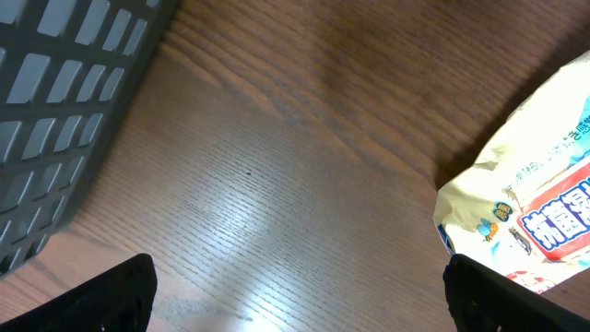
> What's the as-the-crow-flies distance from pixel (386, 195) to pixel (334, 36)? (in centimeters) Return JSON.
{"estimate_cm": 13.9}
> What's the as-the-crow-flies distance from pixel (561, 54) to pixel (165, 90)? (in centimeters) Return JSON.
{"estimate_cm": 32.0}
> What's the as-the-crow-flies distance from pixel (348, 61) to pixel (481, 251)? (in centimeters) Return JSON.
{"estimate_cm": 17.4}
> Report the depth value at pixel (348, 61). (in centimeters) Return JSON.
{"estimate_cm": 24.1}
